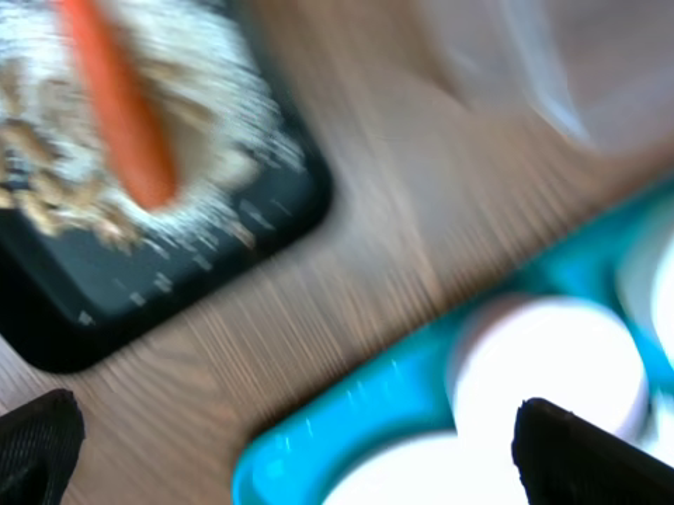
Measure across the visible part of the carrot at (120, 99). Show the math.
Real span ≈ 2.3 cm
Edge pixels: (92, 109), (142, 92)
Apparent span = √((142 - 92)² + (109 - 92)²) = 53 px
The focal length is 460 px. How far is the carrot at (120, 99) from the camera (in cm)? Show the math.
Distance = focal length × real span / apparent span = 460 × 2.3 / 53 = 20.0 cm
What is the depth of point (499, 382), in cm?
27.8
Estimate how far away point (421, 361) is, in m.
0.309
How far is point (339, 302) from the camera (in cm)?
29.1
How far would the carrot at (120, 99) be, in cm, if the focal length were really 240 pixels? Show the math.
Distance = focal length × real span / apparent span = 240 × 2.3 / 53 = 10.4 cm
